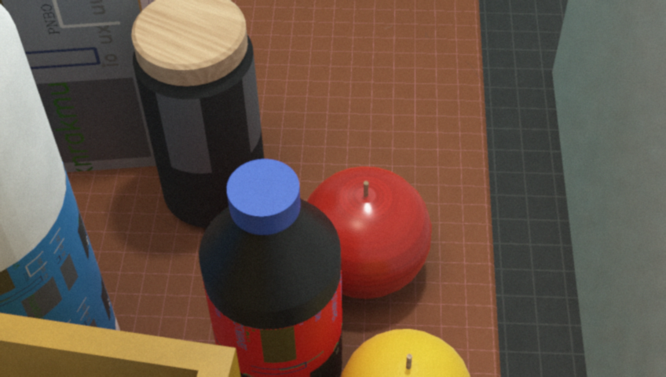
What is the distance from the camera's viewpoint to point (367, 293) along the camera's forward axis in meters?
0.542

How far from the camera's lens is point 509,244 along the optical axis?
1.359m

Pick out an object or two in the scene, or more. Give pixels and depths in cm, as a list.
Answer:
- bottle (274, 276): 44.1 cm

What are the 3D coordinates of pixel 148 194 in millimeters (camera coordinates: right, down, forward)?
(-110, 4, 620)

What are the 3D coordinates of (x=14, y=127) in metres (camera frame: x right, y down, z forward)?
(-0.113, -0.022, 0.368)

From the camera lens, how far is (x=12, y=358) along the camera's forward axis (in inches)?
12.48

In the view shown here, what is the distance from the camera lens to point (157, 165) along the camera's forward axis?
1.894ft

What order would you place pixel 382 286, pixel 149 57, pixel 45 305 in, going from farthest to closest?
pixel 382 286, pixel 149 57, pixel 45 305

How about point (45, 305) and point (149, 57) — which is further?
point (149, 57)

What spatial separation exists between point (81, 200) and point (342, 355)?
0.623ft

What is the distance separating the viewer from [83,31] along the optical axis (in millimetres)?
541

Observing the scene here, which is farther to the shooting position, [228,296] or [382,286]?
[382,286]

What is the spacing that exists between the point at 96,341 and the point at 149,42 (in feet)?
0.761

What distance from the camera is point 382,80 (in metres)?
0.675

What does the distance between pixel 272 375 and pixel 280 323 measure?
47mm

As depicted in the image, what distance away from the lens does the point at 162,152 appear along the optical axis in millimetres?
555

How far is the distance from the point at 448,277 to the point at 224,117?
0.157 m

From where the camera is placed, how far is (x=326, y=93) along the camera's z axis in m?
0.668
